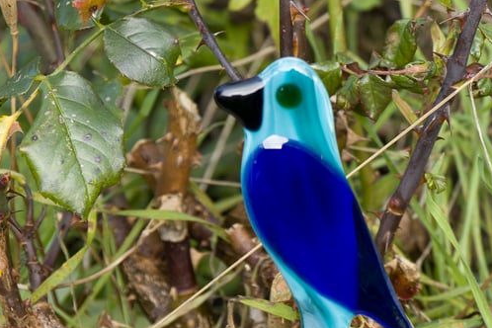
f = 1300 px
Q: How far should the jaws open to grab the black glass beak? Use mm.
A: 19
Q: What's the depth of the glass garden stake in this frame? Use mm.
A: 496
